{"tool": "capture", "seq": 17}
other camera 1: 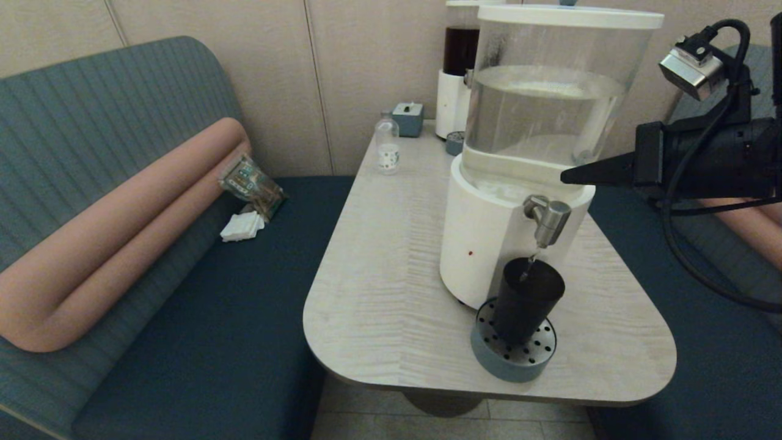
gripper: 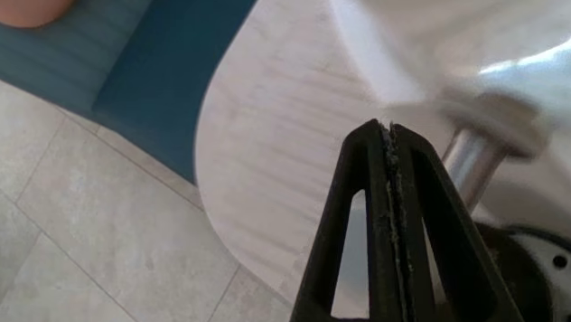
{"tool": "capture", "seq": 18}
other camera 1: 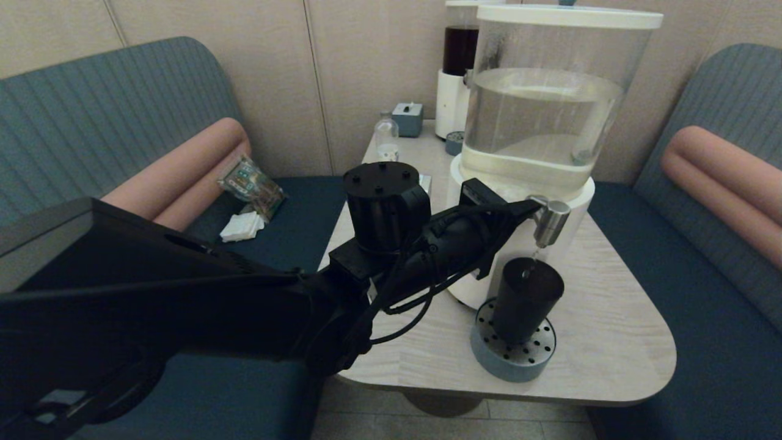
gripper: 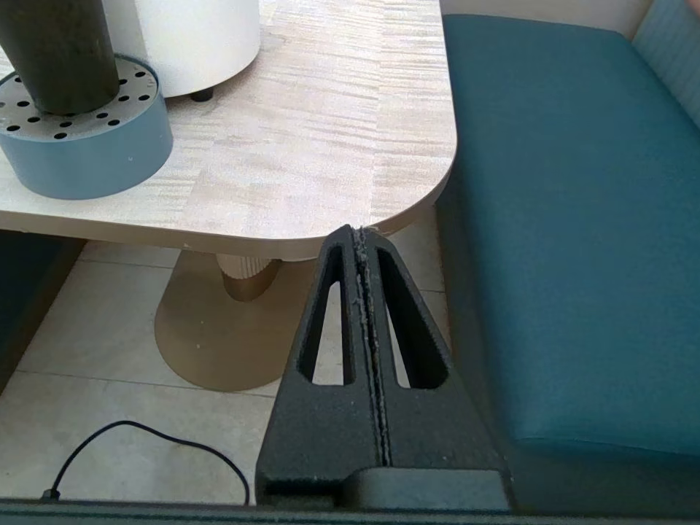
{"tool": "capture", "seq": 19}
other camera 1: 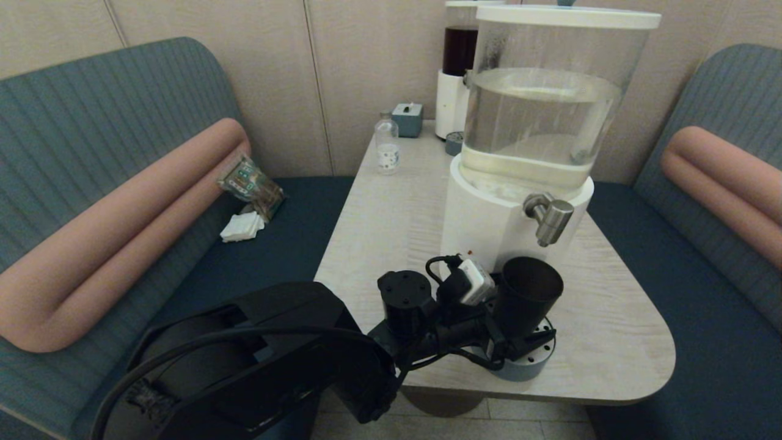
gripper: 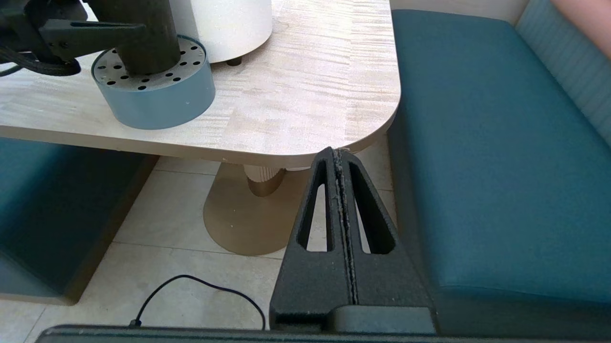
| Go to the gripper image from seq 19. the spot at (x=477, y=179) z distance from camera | 0.651 metres |
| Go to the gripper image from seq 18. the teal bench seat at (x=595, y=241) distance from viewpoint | 0.721 metres |
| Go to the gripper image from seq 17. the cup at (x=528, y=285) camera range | 0.291 metres |
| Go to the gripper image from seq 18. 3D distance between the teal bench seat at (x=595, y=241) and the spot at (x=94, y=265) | 1.179 metres |
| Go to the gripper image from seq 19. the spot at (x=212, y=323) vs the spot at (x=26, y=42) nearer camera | The spot at (x=26, y=42) |
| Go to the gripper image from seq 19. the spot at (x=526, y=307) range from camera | 0.553 metres |
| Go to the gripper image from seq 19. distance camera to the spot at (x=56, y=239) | 0.783 metres |
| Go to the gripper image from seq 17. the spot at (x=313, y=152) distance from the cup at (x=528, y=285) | 0.225 metres |
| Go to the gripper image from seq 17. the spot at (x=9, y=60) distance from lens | 1.046 metres |
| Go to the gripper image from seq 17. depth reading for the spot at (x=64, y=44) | 1.093 metres |
